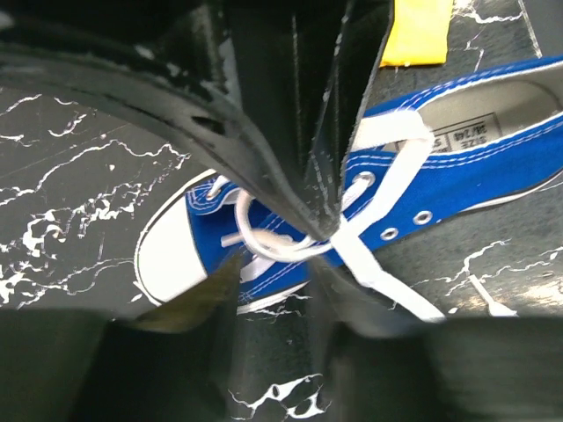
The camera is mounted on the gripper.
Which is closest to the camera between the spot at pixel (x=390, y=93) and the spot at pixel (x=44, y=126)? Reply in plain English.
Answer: The spot at pixel (x=390, y=93) is closer to the camera.
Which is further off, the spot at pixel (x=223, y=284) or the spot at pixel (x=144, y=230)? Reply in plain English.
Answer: The spot at pixel (x=144, y=230) is farther.
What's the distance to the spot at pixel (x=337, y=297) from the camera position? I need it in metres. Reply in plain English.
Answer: It's roughly 0.091 m from the lens.
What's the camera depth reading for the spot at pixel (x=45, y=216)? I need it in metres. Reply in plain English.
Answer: Close to 0.284 m.
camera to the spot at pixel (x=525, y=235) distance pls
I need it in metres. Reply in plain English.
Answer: Close to 0.184 m.
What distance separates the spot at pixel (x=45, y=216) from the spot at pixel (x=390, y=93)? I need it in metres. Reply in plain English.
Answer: The distance is about 0.285 m.
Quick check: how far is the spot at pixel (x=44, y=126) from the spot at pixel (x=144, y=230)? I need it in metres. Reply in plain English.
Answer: ~0.162 m
